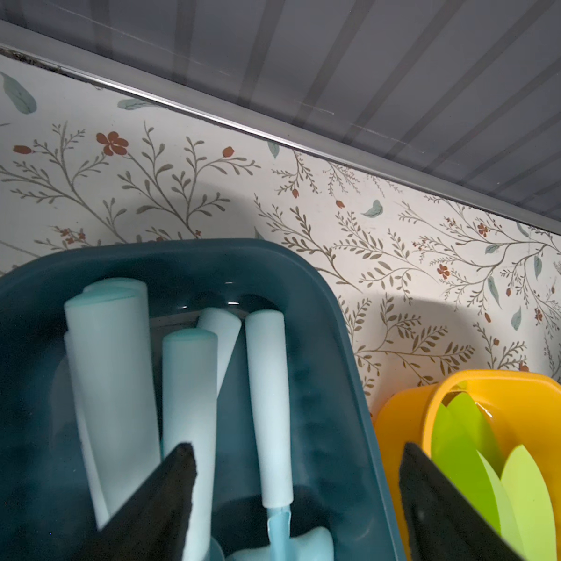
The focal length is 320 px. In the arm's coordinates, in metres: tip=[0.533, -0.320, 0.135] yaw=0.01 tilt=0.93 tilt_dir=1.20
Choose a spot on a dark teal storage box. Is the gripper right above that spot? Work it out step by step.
Dark teal storage box: pixel (1, 495)
Where the gripper would land: (213, 434)
Offset right in the image ≈ -0.091 m
Offset up in the image ≈ -0.018 m
Image right, in the arm's axes = (cos(yaw), sin(yaw)) = (cos(0.01), sin(0.01)) = (1.000, 0.010)
Image up, in the arm's axes = (-sin(yaw), cos(yaw)) = (-0.010, 1.000)
Move = offset right × image right + offset up × image up = -0.091 × (1.000, 0.010) + (-0.018) × (-0.010, 1.000) = (-0.091, -0.019) m
Target = tip + move = (0.533, -0.320) + (-0.091, -0.019) = (0.442, -0.339) m
Length of the move = √((-0.091)² + (-0.019)²) = 0.093 m
Lined up (within 0.02 m)? 0.093 ≥ 0.02, so no
